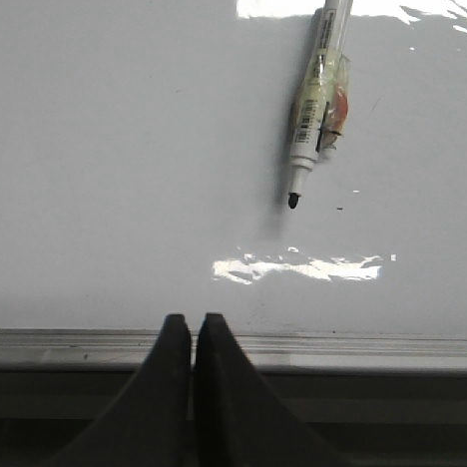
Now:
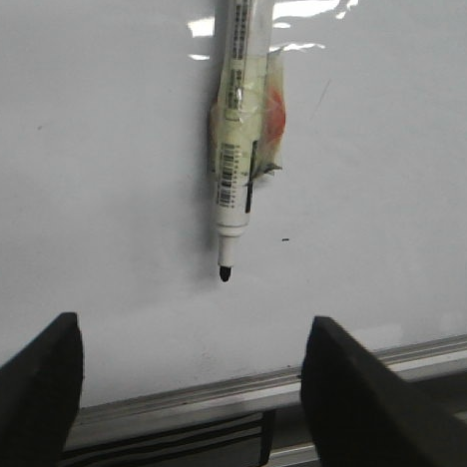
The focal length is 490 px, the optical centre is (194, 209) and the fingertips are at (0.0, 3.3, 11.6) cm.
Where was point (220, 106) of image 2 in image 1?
[305, 80]
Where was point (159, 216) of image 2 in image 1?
[245, 168]
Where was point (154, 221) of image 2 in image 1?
[240, 171]
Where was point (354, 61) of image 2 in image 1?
[397, 88]
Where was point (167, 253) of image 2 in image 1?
[245, 199]
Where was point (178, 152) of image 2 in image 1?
[267, 124]
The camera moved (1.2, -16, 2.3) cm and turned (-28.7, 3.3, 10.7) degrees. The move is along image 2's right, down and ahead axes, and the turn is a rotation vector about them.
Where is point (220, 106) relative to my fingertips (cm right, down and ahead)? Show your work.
Match in image 1: (305, 80)
Lens distortion: small
Without the rotation = (305, 80) rotated by (28.7, -3.3, -10.7) degrees = (245, -275)
Shift in y = -275 − 106 = -381 px
Pixels from centre = -275 − 209 = -484 px
Depth = (focal length × move down − pixels from centre × move ahead) ÷ shift = (490 × (-16) − (-484) × 2.3) ÷ (-381) = (-7840 − (-1113.2)) ÷ (-381) = -6726.8 ÷ (-381) = 17.7 cm
Right of the camera = (x − centre x) × depth ÷ focal length = (220 − 194) × 17.7 ÷ 490 = 0.9 cm
Down from the camera = (y − centre y) × depth ÷ focal length = (106 − 209) × 17.7 ÷ 490 = -3.7 cm
Offset = (right, down, depth) − fingertips = (0.9, -3.7, 17.7) − (0.0, 3.3, 11.6) = (0.9, -7.0, 6.1) cm
Is that point where the fingertips would close? no
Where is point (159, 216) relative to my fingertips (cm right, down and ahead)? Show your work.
Match in image 1: (245, 168)
Lens distortion: small
Without the rotation = (245, 168) rotated by (28.7, -3.3, -10.7) degrees = (187, -121)
Shift in y = -121 − 216 = -337 px
Pixels from centre = -121 − 209 = -330 px
Depth = (focal length × move down − pixels from centre × move ahead) ÷ shift = (490 × (-16) − (-330) × 2.3) ÷ (-337) = (-7840 − (-759)) ÷ (-337) = -7081 ÷ (-337) = 21.0 cm
Right of the camera = (x − centre x) × depth ÷ focal length = (159 − 194) × 21.0 ÷ 490 = -1.5 cm
Down from the camera = (y − centre y) × depth ÷ focal length = (216 − 209) × 21.0 ÷ 490 = 0.3 cm
Offset = (right, down, depth) − fingertips = (-1.5, 0.3, 21.0) − (0.0, 3.3, 11.6) = (-1.5, -3.0, 9.4) cm
Is that point where the fingertips would close? no
